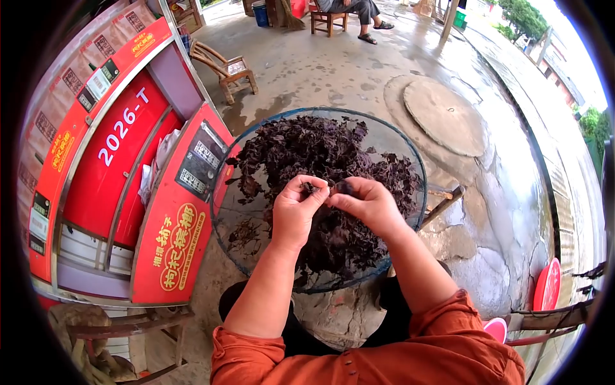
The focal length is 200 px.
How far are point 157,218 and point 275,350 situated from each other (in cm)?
61.1

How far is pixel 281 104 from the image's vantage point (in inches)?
49.63

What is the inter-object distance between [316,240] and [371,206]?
0.630 ft

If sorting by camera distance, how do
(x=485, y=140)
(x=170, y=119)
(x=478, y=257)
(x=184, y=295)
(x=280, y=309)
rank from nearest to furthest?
1. (x=280, y=309)
2. (x=184, y=295)
3. (x=170, y=119)
4. (x=478, y=257)
5. (x=485, y=140)

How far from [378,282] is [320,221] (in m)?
0.57

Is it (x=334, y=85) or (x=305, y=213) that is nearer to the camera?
(x=305, y=213)

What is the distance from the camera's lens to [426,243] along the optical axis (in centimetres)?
88.9

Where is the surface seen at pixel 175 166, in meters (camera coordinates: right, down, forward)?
(-0.555, -0.078, 0.616)

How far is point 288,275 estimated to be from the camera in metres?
0.30

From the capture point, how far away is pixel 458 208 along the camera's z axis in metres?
0.99

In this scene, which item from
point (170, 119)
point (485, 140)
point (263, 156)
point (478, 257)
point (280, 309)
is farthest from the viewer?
point (485, 140)

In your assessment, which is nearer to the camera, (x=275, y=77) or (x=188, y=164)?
(x=188, y=164)

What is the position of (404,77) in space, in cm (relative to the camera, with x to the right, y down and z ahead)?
(78.5, -100.1, 149.2)

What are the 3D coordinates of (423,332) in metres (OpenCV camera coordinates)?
(0.203, 0.281, 0.264)

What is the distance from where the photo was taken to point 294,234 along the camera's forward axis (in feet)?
0.96

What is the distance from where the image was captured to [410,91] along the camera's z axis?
1333 mm

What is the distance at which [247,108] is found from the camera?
1.25 metres

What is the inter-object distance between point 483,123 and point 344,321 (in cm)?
200.3

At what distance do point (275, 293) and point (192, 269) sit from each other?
0.75m

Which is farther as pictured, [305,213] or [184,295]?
[184,295]

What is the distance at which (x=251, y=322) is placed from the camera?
265 mm

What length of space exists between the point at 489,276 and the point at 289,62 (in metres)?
2.32

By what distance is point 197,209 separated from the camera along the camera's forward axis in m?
0.78
